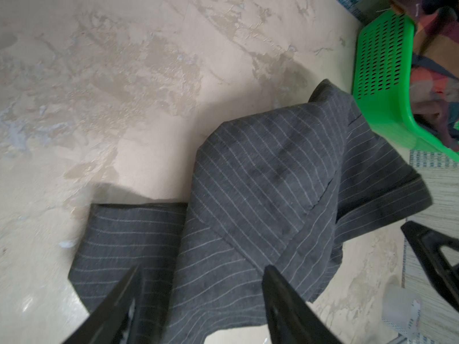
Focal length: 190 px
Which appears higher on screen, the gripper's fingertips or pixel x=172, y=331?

The gripper's fingertips are higher in the frame.

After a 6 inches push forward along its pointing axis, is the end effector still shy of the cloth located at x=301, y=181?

Nope

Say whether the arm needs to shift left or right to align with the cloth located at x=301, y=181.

I'm going with right.

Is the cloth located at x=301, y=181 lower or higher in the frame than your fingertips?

In the frame, the cloth located at x=301, y=181 appears higher than the fingertips.

